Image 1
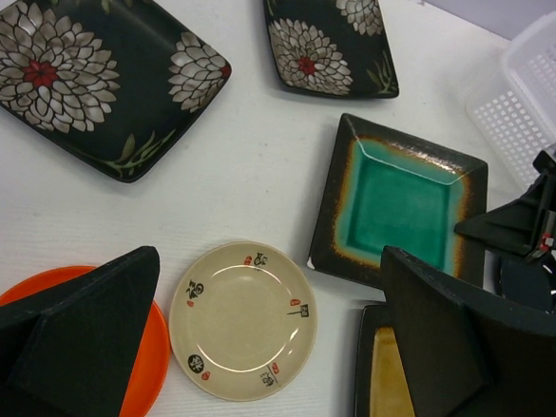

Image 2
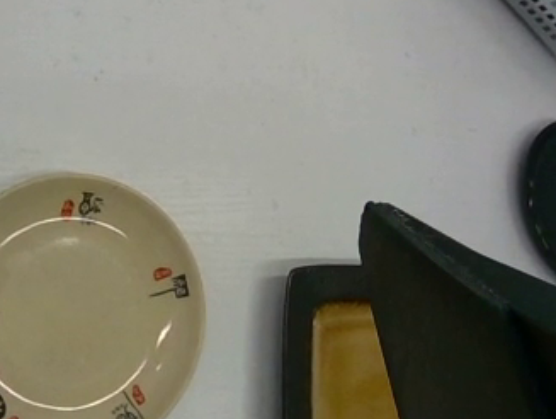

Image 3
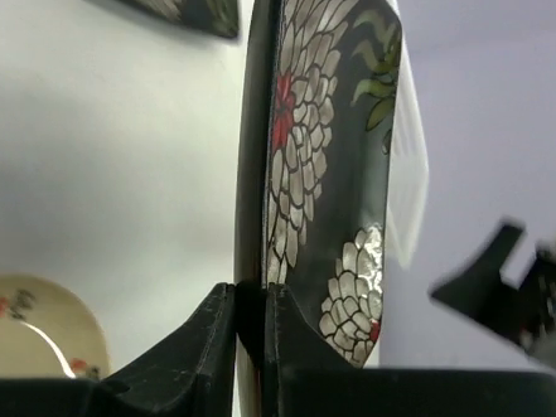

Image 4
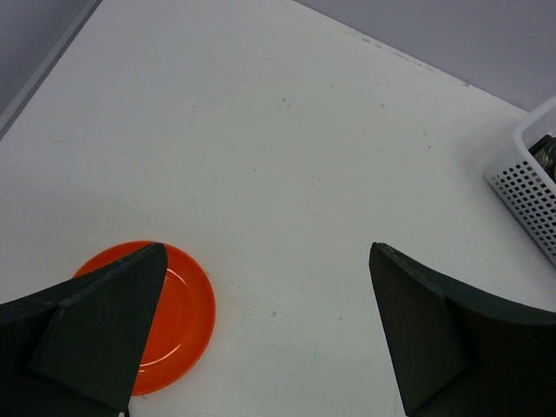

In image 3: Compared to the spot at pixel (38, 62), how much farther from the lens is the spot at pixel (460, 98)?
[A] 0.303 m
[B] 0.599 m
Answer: [B] 0.599 m
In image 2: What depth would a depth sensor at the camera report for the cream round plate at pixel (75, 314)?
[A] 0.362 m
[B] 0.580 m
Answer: [A] 0.362 m
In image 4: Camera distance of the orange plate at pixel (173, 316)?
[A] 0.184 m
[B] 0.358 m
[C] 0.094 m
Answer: [B] 0.358 m
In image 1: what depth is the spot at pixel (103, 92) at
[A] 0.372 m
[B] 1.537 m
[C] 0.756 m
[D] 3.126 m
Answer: [A] 0.372 m
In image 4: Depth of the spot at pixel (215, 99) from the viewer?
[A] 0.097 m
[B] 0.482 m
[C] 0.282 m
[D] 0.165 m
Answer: [B] 0.482 m
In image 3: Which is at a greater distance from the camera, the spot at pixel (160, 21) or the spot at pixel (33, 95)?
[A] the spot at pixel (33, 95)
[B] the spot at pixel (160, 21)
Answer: [B] the spot at pixel (160, 21)
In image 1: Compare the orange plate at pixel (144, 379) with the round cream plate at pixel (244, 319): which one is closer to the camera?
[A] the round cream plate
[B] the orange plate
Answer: [B] the orange plate
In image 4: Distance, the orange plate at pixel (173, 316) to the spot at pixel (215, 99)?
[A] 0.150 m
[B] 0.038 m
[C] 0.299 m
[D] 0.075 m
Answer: [C] 0.299 m
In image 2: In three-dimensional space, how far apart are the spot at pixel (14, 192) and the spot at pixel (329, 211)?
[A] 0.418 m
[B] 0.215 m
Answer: [B] 0.215 m
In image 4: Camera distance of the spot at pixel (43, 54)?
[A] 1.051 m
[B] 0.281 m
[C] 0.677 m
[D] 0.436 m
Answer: [D] 0.436 m
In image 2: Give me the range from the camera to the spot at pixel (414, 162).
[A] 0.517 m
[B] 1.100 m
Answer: [A] 0.517 m
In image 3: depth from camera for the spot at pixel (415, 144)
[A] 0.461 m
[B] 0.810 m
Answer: [B] 0.810 m
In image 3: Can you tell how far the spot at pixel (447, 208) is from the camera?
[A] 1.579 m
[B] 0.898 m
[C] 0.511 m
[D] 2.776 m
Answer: [B] 0.898 m
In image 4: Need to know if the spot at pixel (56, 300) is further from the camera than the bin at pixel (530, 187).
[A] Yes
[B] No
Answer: [B] No
